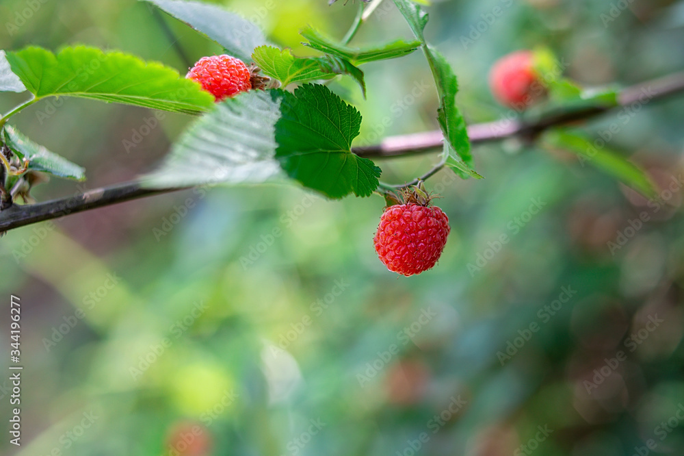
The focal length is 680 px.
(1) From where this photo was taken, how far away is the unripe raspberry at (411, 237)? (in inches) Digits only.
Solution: 5.6
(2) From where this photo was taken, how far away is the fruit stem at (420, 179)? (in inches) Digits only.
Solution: 5.5
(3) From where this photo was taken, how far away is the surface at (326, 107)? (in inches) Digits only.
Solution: 5.0
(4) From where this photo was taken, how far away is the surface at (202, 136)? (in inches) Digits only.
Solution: 4.2
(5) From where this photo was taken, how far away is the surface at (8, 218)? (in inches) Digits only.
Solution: 5.3
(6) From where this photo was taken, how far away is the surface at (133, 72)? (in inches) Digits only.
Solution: 4.6
